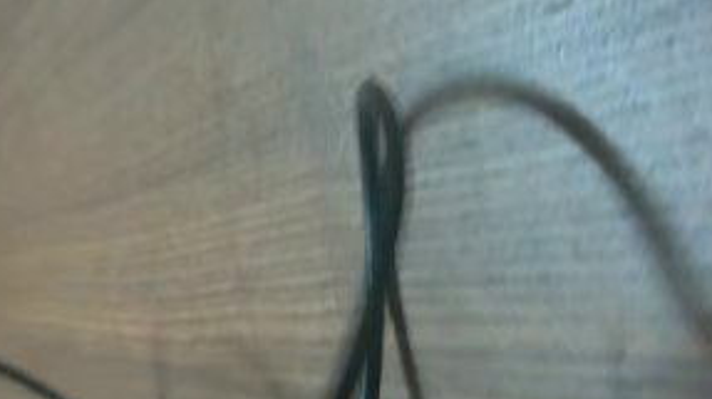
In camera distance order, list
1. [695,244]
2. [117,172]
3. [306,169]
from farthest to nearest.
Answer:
[117,172] > [306,169] > [695,244]

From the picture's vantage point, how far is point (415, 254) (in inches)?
5.62

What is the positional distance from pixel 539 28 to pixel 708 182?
1.29 inches

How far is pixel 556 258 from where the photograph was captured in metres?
0.12

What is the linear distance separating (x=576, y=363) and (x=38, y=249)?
0.27 metres

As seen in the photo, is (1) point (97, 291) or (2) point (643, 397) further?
(1) point (97, 291)

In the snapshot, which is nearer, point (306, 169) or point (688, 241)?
point (688, 241)

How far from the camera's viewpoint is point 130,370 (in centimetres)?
25.7

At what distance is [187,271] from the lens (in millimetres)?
219

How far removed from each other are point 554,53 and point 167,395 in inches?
6.56

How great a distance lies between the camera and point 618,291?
0.11 m

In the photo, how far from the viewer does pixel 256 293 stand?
0.19 metres

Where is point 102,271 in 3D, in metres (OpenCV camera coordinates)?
(-0.086, 0.024, 0.272)

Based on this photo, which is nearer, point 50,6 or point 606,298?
point 606,298

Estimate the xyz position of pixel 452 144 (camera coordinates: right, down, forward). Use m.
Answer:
(0.016, -0.009, 0.133)

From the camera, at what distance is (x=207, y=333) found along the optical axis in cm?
21.2

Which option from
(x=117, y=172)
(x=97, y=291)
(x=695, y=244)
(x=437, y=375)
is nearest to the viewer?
(x=695, y=244)

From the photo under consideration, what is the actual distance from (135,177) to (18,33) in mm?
134

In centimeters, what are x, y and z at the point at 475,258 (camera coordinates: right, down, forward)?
(1.9, 0.9, 13.2)

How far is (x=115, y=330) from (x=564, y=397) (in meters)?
0.18

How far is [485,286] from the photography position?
5.13 inches

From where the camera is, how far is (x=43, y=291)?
332 mm

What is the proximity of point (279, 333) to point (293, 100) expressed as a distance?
53 mm
